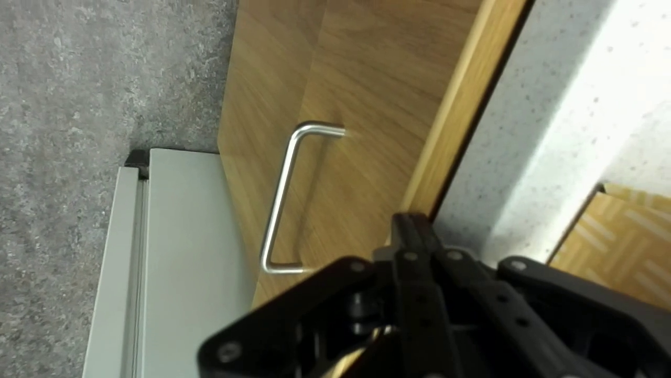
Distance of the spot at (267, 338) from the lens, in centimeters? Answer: It's 9.0 cm away.
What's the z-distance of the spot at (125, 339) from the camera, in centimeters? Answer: 46.8 cm, roughly.
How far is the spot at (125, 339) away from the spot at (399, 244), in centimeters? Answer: Looks like 45.8 cm.
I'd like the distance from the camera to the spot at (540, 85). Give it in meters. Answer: Depth: 0.126 m.
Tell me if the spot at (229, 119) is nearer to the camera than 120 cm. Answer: Yes.
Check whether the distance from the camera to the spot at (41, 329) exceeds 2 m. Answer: No.
